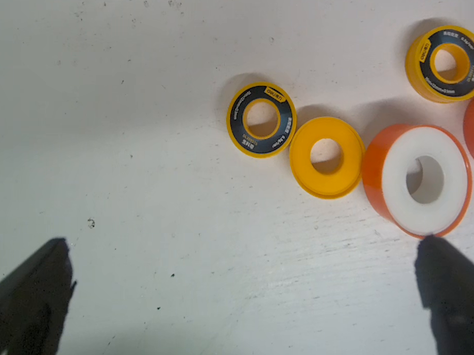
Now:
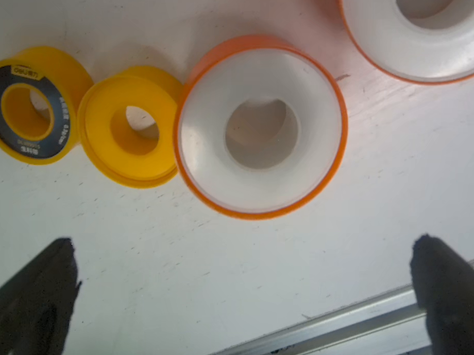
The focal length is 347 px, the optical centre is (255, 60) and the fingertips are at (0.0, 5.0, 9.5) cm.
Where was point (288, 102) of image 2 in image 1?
[443, 167]
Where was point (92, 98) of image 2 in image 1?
[309, 125]
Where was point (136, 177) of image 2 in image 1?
[314, 189]
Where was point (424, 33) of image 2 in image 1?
out of view
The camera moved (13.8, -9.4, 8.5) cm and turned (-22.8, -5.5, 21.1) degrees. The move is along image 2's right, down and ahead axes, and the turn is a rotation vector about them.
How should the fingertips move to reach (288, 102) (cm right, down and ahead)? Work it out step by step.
Match in image 1: (443, 167)
Lens distortion: small
With the camera's turn undone = (443, 167) rotated by (22.8, 5.5, -21.1) degrees = (490, -55)
Disparity in x = 490 − 288 = 202 px
Pixels from centre = 490 − 255 = 235 px
Depth = (focal length × move right − pixels from centre × move ahead) / disparity = (347 × 13.8 − 235 × 8.5) / 202 = (4788.6 − 1997.5) / 202 = 2791.1 / 202 = 13.8 cm
Right of the camera = (x − centre x) × depth / focal length = (288 − 255) × 13.8 / 347 = 1.3 cm
Down from the camera = (y − centre y) × depth / focal length = (102 − 60) × 13.8 / 347 = 1.7 cm
From the fingertips = (right, down, depth) − fingertips = (1.3, 1.7, 13.8) − (0.0, 5.0, 9.5) = (1.3, -3.3, 4.3) cm
Between the fingers? no
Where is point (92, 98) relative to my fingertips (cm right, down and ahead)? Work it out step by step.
Match in image 1: (309, 125)
Lens distortion: small
With the camera's turn undone = (309, 125) rotated by (22.8, 5.5, -21.1) degrees = (339, -43)
Disparity in x = 339 − 92 = 247 px
Pixels from centre = 339 − 255 = 84 px
Depth = (focal length × move right − pixels from centre × move ahead) / disparity = (347 × 13.8 − 84 × 8.5) / 247 = (4788.6 − 714) / 247 = 4074.6 / 247 = 16.5 cm
Right of the camera = (x − centre x) × depth / focal length = (92 − 255) × 16.5 / 347 = -7.8 cm
Down from the camera = (y − centre y) × depth / focal length = (98 − 60) × 16.5 / 347 = 1.8 cm
From the fingertips = (right, down, depth) − fingertips = (-7.8, 1.8, 16.5) − (0.0, 5.0, 9.5) = (-7.8, -3.2, 7.0) cm
Between the fingers? no
